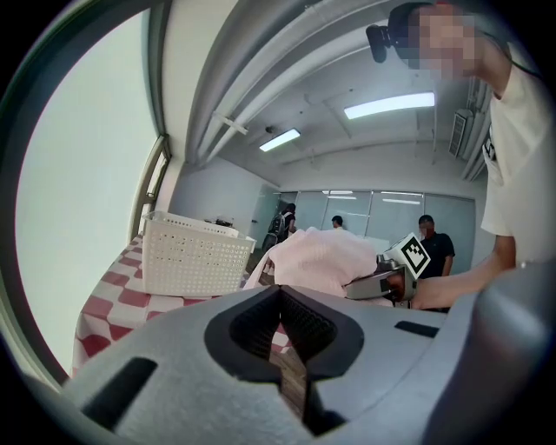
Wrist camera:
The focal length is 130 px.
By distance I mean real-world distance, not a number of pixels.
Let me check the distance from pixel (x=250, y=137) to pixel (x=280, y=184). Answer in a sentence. A straight line from pixel (x=250, y=137) to pixel (x=280, y=184) would be 200 cm long.
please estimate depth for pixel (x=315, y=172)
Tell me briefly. From the lens, pixel (x=315, y=172) is about 373 cm away.
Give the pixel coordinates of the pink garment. (x=316, y=255)
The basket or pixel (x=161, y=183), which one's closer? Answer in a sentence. Weighing pixel (x=161, y=183) against the basket for camera distance, the nearer is the basket.
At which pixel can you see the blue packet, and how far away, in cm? The camera can't see the blue packet from here.
